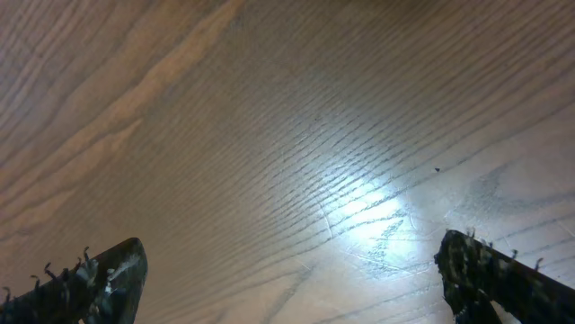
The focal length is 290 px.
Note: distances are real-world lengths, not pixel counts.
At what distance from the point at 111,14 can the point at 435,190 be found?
255 millimetres

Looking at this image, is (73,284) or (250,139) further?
(250,139)

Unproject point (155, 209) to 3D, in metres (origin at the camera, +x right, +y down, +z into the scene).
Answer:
(-0.113, 0.042, 0.254)

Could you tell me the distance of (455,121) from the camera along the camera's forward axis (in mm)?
186

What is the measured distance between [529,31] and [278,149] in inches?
6.48

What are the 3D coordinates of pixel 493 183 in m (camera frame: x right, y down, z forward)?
(0.142, 0.015, 0.197)

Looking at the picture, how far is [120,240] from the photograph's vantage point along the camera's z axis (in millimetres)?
276

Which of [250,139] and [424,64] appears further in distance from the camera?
[250,139]

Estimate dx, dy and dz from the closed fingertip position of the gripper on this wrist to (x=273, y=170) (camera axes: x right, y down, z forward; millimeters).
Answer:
(-8, -27, 126)

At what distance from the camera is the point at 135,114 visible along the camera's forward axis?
0.732 feet

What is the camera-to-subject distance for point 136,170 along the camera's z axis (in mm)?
243

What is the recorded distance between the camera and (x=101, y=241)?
28.1 centimetres

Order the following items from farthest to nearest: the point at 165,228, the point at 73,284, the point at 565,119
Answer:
1. the point at 165,228
2. the point at 565,119
3. the point at 73,284

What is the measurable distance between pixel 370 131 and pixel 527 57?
96 millimetres

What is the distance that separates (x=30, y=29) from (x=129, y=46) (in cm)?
7.9

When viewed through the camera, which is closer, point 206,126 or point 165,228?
point 206,126

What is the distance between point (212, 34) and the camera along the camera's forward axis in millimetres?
192

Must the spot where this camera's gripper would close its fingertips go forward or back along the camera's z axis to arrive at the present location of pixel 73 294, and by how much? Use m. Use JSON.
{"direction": "back", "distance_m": 0.030}

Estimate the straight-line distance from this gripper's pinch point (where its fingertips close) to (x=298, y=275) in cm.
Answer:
17.4

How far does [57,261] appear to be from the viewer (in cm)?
30.2

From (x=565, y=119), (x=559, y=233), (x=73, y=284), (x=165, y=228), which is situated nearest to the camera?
(x=73, y=284)

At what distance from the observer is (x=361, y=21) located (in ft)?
0.57

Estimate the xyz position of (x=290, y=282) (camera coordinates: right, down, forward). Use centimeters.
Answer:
(0.5, 10.8, 26.0)

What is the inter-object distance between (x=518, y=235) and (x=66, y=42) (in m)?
0.36

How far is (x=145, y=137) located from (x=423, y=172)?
21.0 cm

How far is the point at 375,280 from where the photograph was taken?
24.3cm

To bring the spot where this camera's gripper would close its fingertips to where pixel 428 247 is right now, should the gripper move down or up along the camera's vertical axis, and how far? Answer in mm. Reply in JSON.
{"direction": "down", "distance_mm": 32}
